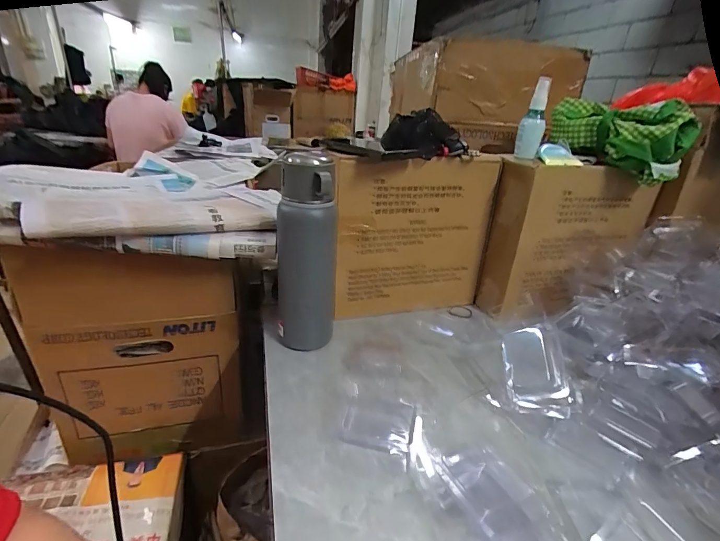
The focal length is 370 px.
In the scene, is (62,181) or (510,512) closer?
(510,512)

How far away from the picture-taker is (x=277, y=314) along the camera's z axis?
1.996 ft

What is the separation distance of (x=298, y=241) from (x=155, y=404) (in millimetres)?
445

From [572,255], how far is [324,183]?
1.516 ft

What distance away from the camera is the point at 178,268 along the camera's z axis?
2.053 feet

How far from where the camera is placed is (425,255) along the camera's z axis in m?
0.644

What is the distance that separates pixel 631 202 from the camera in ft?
2.121

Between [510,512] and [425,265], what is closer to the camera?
[510,512]

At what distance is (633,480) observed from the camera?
0.382m

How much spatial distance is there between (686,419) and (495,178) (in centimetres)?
40.3

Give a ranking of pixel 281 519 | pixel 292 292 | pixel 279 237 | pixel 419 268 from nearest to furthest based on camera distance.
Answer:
pixel 281 519 → pixel 279 237 → pixel 292 292 → pixel 419 268

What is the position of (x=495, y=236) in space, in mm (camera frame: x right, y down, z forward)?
(236, -60, 655)

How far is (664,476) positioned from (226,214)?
611 mm

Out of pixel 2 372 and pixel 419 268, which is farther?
pixel 2 372

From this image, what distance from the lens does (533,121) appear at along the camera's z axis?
1.965ft

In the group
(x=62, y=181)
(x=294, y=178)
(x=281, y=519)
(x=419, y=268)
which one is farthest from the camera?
(x=62, y=181)

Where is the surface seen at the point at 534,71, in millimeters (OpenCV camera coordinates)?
(345, -393, 741)

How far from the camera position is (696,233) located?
2.003 feet

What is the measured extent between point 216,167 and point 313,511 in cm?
98.4

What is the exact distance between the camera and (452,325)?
2.094 feet

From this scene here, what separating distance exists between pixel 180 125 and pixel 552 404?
2725mm

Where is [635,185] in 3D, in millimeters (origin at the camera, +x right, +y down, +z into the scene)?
(456, -141, 620)

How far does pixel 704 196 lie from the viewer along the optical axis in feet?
2.163
